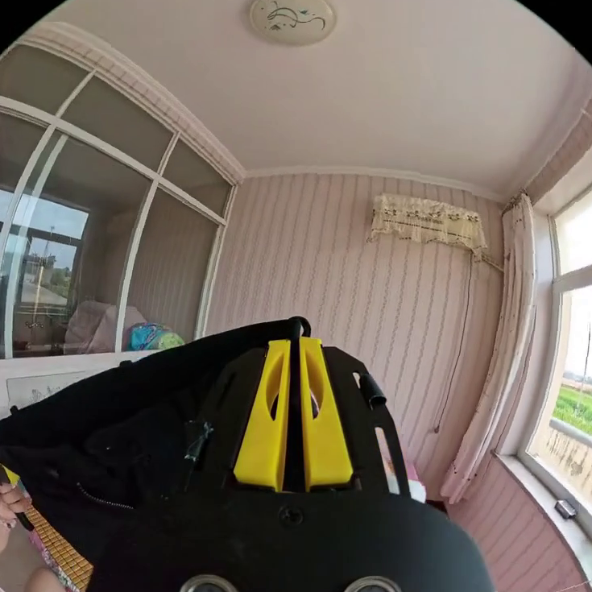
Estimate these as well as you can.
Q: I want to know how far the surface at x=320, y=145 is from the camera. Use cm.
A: 176.9cm.
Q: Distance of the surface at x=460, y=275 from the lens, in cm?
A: It's roughly 155.9cm from the lens.
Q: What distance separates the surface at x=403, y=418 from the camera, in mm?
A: Somewhere near 1543mm.
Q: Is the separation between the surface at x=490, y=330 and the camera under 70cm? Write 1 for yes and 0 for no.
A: 0
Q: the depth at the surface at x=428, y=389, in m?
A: That's 1.516m.
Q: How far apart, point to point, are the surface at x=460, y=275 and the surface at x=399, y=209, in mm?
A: About 716mm.
